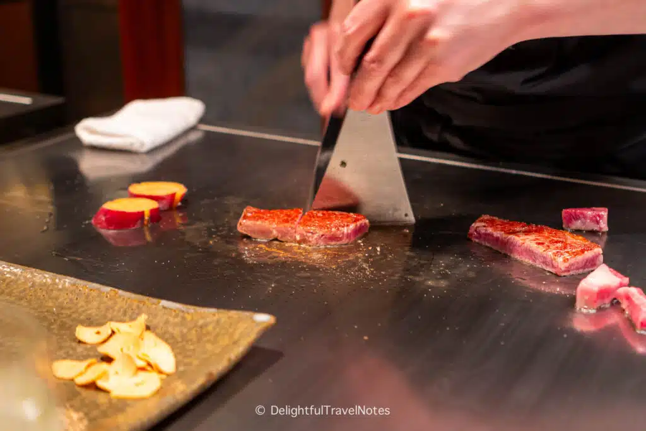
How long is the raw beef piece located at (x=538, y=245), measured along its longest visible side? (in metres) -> 0.101 m.
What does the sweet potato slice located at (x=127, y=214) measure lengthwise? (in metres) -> 0.054 m.
